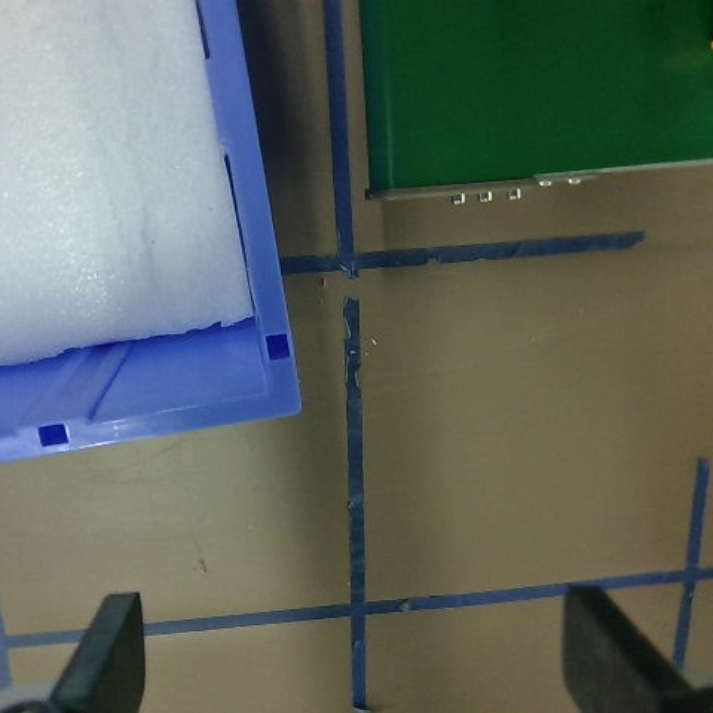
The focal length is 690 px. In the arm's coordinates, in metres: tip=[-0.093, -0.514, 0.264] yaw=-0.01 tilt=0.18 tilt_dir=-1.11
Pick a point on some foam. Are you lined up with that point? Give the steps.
Foam: pixel (46, 129)
Where the gripper would land: (298, 414)
Error right in the picture ≈ -0.118 m
Error up in the picture ≈ 0.120 m
Picture right, in the arm's axes = (cos(yaw), sin(yaw)) = (cos(-0.01), sin(-0.01)) = (1.000, -0.010)
Picture up, in the arm's axes = (-sin(yaw), cos(yaw)) = (0.010, 1.000)
Move = error right × picture right + error up × picture up = -0.118 × (1.000, -0.010) + 0.120 × (0.010, 1.000) = (-0.117, 0.121) m
New position = tip + move = (-0.093, -0.514) + (-0.117, 0.121) = (-0.210, -0.393) m
Distance to move = √((-0.117)² + 0.121²) = 0.168 m
Lined up (within 0.02 m)? 0.168 ≥ 0.02, so no
